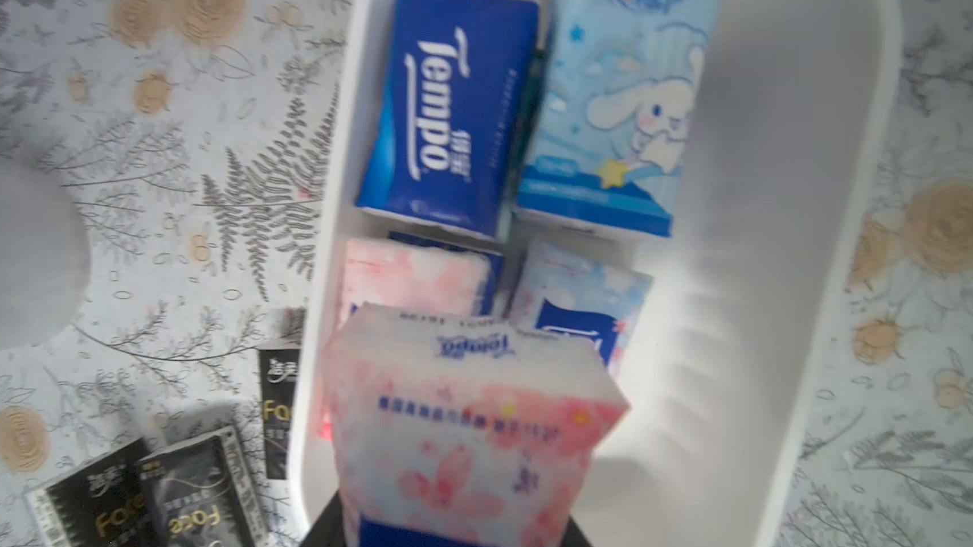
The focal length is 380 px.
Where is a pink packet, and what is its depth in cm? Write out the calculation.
Pixel: (470, 431)
Opposite edges: (336, 463), (588, 463)
Apparent span = 588 - 336 = 252 px
Actual span ~ 4.2 cm
Distance = focal length * actual span / apparent span = 380 * 4.2 / 252 = 6.3 cm
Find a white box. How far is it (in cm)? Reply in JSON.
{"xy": [788, 295], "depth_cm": 12.9}
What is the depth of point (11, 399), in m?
0.230
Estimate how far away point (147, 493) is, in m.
0.196
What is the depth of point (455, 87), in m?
0.126
